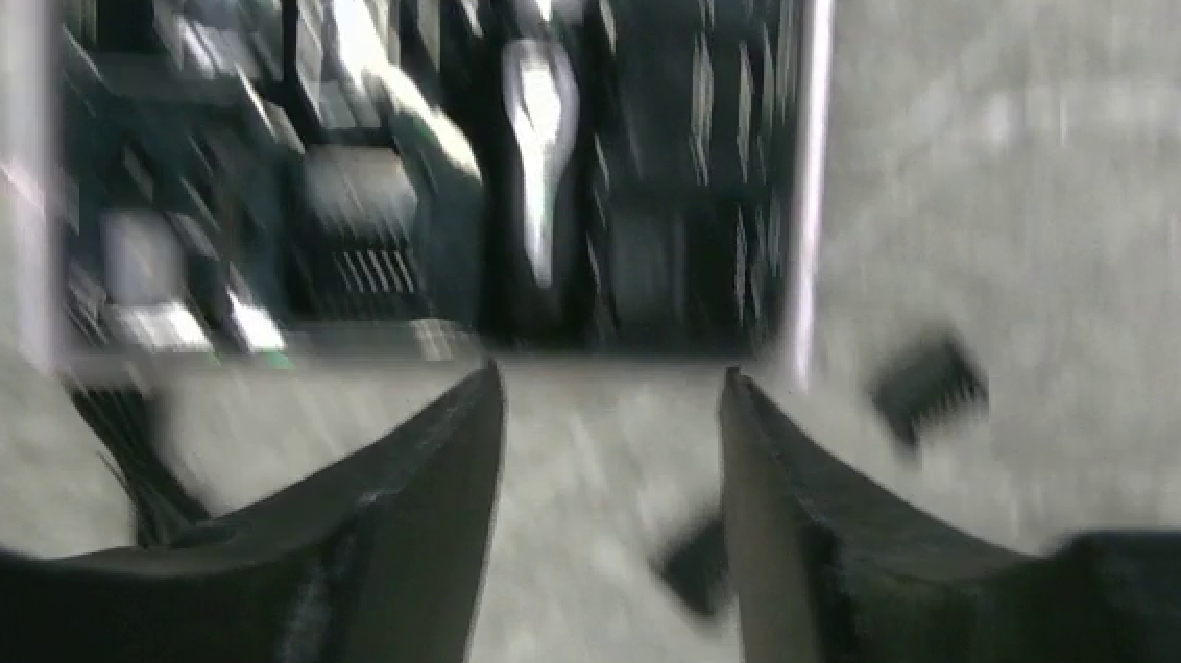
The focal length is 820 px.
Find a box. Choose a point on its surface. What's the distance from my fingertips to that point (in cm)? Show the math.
Where the fingertips would meet: at (608, 392), depth ≈ 14.9 cm
Box: at (410, 76), depth ≈ 28.9 cm
Forward = object depth - fingertip depth = 28.9 - 14.9 = 14.0 cm
Right of the fingertips ≈ -7.5 cm
Down from the fingertips ≈ -9.4 cm
Distance = sqrt(forward^2 + right^2 + down^2) = sqrt(14.0^2 + (-7.5)^2 + (-9.4)^2) = 18.5 cm
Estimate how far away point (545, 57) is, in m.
0.293
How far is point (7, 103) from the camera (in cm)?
32.0
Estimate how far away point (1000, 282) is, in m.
0.372
